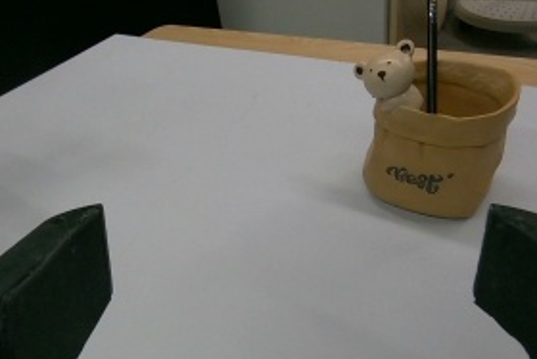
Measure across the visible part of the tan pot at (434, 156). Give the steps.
True size ≈ 9.6 cm
Edges: (416, 209), (458, 62)
Apparent size = √((458 - 416)² + (209 - 62)²) = 153 px
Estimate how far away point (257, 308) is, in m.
0.241
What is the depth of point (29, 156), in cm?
42.5
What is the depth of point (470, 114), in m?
0.266
